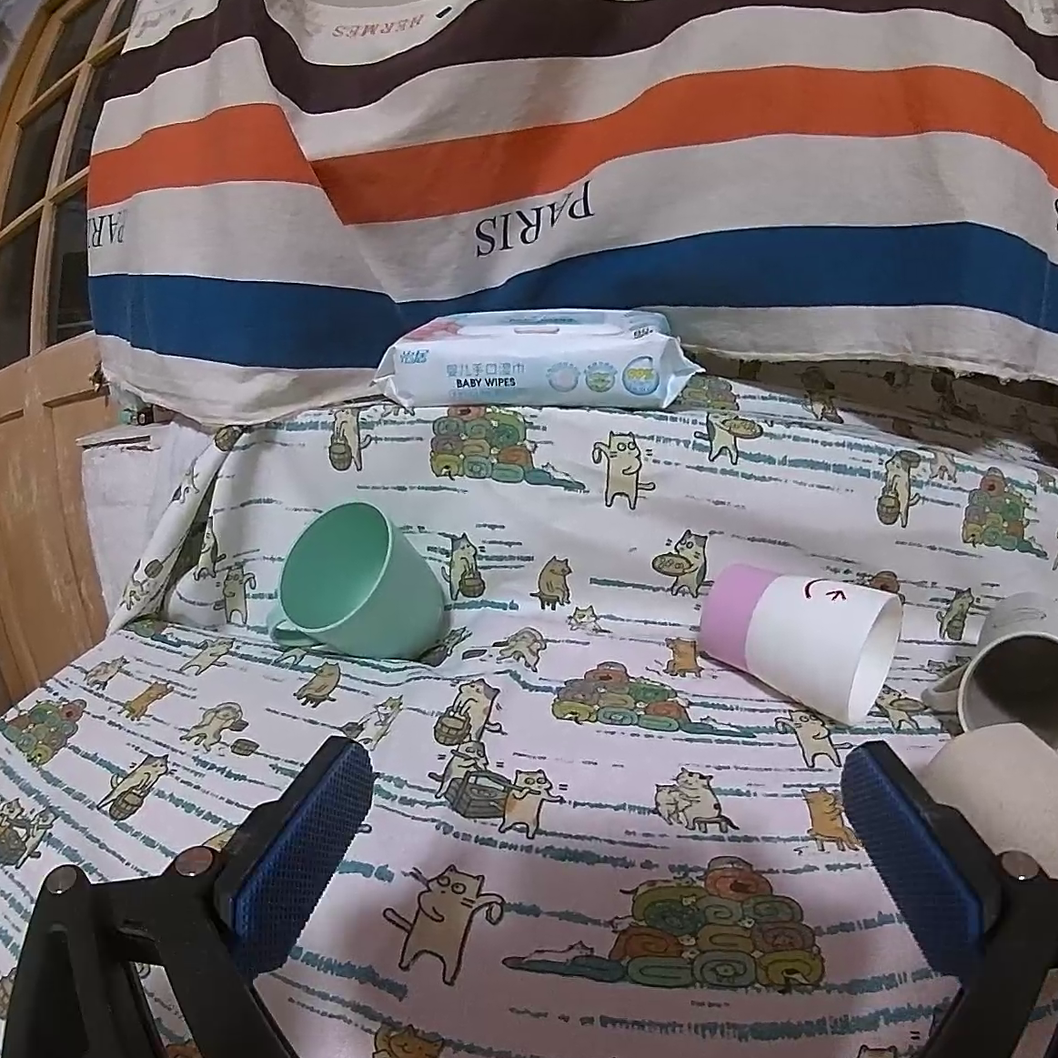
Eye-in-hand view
<question>For the green cup at [386, 619], the stationary target, which direction must the pink-and-white cup at [821, 639] be moved horizontally in the image?</question>
<answer>left</answer>
<question>Compared with the striped cloth at [962, 171], which side is the green cup at [386, 619] on in the image, left or right?</question>
<answer>left</answer>
<question>Is the width of the pink-and-white cup at [821, 639] smaller than 3 centimetres? (Y/N)</question>
<answer>N</answer>
<question>To be placed on the pink-and-white cup at [821, 639], does the striped cloth at [962, 171] have to go down or up in the frame?</question>
<answer>down</answer>
<question>Judging by the image, which way, down or up, should the green cup at [386, 619] go to reach the striped cloth at [962, 171]?</question>
<answer>up</answer>
